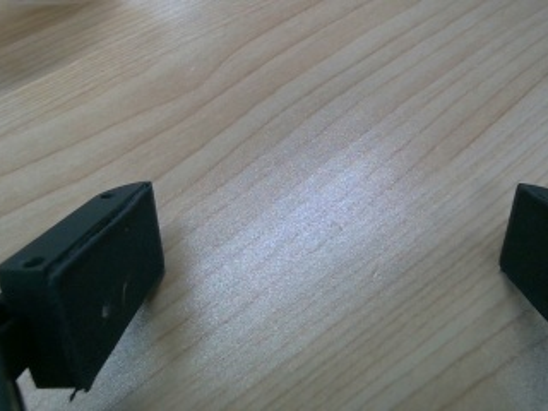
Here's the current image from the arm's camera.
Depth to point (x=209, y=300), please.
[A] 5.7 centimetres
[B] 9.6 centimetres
[B]
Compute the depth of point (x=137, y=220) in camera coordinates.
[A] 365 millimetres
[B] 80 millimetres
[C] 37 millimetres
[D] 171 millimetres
[B]
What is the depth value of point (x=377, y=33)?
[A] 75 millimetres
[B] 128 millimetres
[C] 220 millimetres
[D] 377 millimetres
[B]
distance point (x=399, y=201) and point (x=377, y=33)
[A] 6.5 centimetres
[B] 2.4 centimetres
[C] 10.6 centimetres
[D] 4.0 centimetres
[A]
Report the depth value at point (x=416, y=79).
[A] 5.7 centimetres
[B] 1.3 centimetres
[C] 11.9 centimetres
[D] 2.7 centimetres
[C]
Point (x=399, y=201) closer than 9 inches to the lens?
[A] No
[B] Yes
[B]
